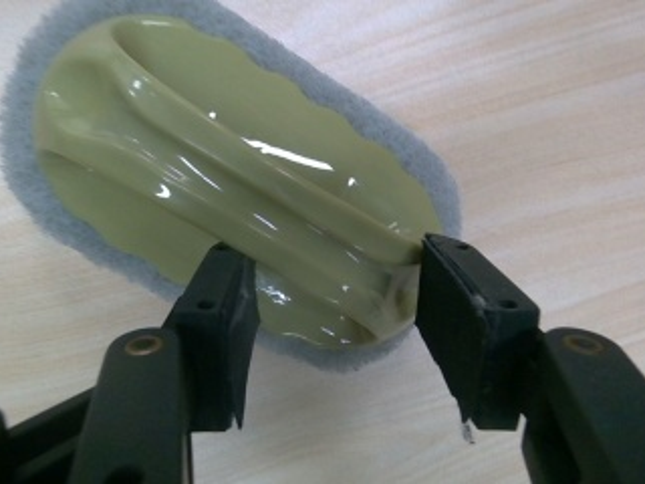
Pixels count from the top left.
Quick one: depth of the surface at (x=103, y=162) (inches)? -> 3.7 in
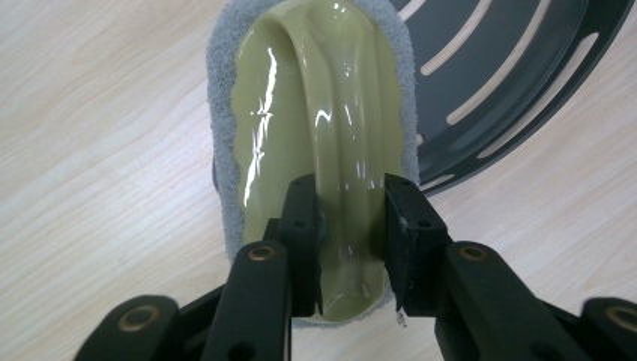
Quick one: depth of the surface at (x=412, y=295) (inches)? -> 3.1 in
